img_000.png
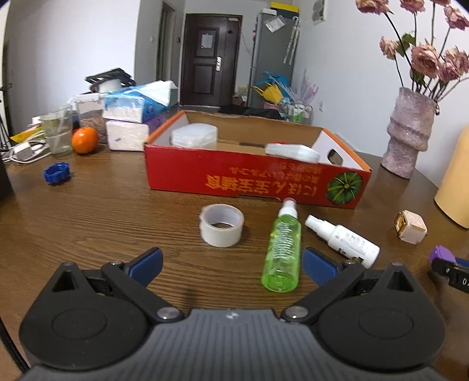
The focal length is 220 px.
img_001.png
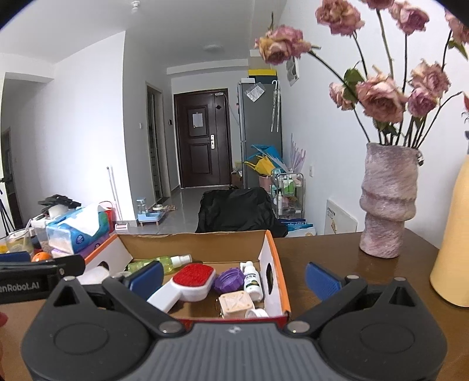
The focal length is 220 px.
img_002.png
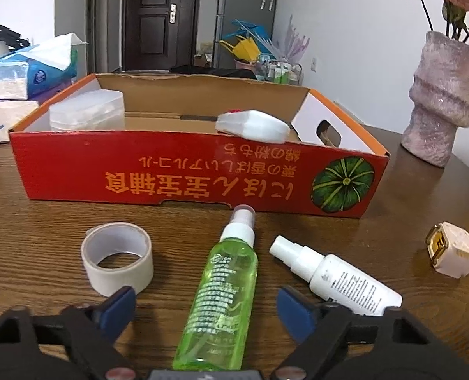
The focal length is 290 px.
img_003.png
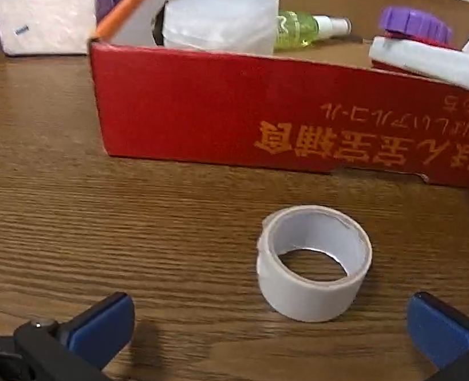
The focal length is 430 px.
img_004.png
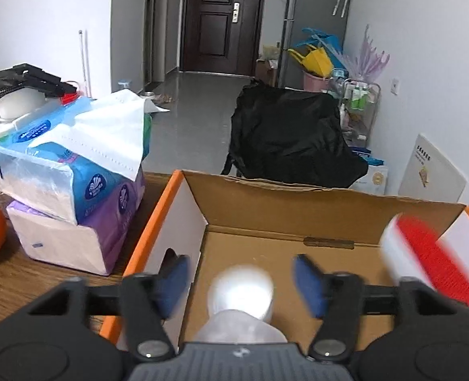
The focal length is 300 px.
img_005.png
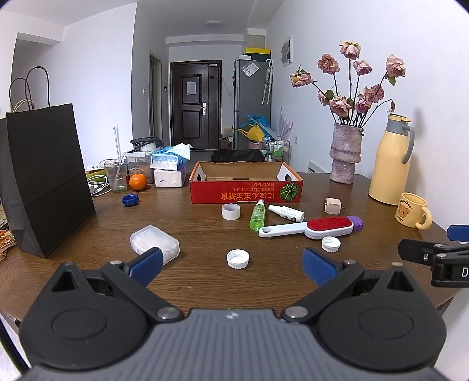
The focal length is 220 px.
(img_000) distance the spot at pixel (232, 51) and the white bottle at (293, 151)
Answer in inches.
Straight line: 183.1 inches.
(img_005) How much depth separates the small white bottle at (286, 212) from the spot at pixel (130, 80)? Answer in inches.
Around 73.9 inches, I think.
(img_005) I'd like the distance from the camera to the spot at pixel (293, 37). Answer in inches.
75.4 inches, roughly.
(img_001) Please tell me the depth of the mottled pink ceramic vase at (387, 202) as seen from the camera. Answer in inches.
Depth: 13.9 inches.
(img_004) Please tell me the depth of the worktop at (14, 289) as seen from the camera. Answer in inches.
Approximately 8.6 inches.
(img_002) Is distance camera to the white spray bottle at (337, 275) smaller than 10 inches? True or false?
True
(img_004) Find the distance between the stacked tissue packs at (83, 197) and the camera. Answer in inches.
Looks like 8.3 inches.
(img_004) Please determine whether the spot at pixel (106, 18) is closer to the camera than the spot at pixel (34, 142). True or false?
False
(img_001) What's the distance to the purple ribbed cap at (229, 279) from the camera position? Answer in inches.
The camera is 13.3 inches from the purple ribbed cap at (229, 279).
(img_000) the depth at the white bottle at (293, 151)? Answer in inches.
The white bottle at (293, 151) sits about 9.0 inches away.
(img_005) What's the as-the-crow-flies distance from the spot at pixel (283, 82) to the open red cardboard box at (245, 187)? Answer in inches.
My estimate is 95.6 inches.
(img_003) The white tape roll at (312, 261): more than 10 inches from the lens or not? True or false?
False
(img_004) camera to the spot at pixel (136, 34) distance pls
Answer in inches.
Roughly 104.2 inches.
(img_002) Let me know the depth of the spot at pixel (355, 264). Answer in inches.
Roughly 8.5 inches from the viewpoint.
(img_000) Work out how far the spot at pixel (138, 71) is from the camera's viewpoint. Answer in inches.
Estimated at 89.6 inches.
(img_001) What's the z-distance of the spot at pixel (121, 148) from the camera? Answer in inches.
Roughly 93.8 inches from the viewpoint.
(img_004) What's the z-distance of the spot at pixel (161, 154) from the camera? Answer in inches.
It's about 82.3 inches away.
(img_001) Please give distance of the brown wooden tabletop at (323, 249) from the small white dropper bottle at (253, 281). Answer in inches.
8.7 inches
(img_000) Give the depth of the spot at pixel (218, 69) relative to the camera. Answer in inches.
Roughly 159.4 inches.
